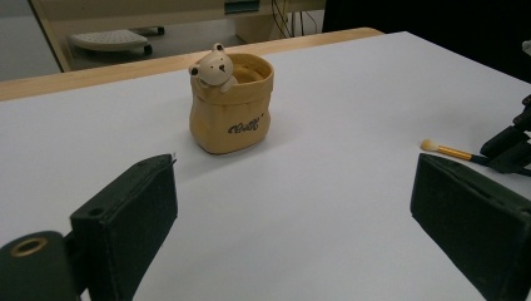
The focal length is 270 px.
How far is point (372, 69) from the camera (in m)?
0.46
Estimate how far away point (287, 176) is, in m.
0.26
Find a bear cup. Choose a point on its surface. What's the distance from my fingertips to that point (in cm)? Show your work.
Where the fingertips would meet: at (289, 168), depth ≈ 11.4 cm
Bear cup: at (231, 113), depth ≈ 24.6 cm
Forward = object depth - fingertip depth = 24.6 - 11.4 = 13.2 cm
Right of the fingertips ≈ -4.1 cm
Down from the fingertips ≈ -4.1 cm
Distance = sqrt(forward^2 + right^2 + down^2) = sqrt(13.2^2 + (-4.1)^2 + (-4.1)^2) = 14.4 cm
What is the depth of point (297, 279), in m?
0.19
